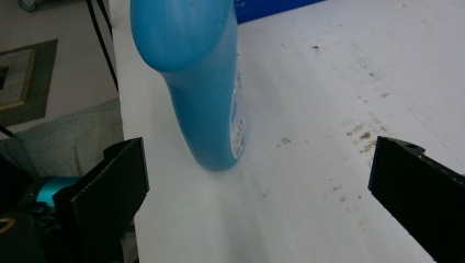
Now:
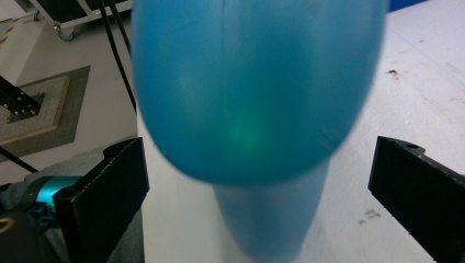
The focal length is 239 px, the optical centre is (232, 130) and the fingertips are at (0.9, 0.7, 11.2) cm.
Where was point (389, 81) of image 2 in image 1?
[312, 54]
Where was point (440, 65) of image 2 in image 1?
[348, 43]
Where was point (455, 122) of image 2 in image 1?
[349, 83]
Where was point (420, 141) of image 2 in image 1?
[324, 95]
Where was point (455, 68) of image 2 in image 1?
[357, 46]
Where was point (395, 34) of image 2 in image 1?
[323, 19]
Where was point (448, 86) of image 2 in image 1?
[350, 58]
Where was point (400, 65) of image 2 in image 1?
[322, 42]
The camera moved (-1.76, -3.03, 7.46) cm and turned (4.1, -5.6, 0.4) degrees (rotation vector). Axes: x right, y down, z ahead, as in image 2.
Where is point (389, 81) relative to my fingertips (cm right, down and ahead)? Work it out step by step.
In image 1: (312, 54)
Lens distortion: small
With the camera's turn undone = (312, 54) rotated by (-4.1, 5.6, -0.4) degrees = (336, 69)
Disparity in x = 336 − 389 = -53 px
Pixels from centre = 336 − 232 = 104 px
Depth = (focal length × move right − pixels from centre × move ahead) ÷ disparity = (239 × (-1.76) − 104 × 7.46) ÷ (-53) = (-420.64 − 775.84) ÷ (-53) = -1196.48 ÷ (-53) = 22.6 cm
Right of the camera ≈ 15.1 cm
Down from the camera ≈ -4.7 cm
Offset = (right, down, depth) − fingertips = (15.1, -4.7, 22.6) − (0.9, 0.7, 11.2) = (14.2, -5.4, 11.4) cm
Between the fingers? no
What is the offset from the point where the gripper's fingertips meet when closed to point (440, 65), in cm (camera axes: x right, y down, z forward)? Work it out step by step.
In image 1: (348, 43)
Lens distortion: small
With the camera's turn undone = (348, 43) rotated by (-4.1, 5.6, -0.4) degrees = (375, 57)
Disparity in x = 375 − 440 = -65 px
Pixels from centre = 375 − 232 = 143 px
Depth = (focal length × move right − pixels from centre × move ahead) ÷ disparity = (239 × (-1.76) − 143 × 7.46) ÷ (-65) = (-420.64 − 1066.78) ÷ (-65) = -1487.42 ÷ (-65) = 22.9 cm
Right of the camera ≈ 20.1 cm
Down from the camera ≈ -6.4 cm
Offset = (right, down, depth) − fingertips = (20.1, -6.4, 22.9) − (0.9, 0.7, 11.2) = (19.2, -7.1, 11.7) cm
Between the fingers? no
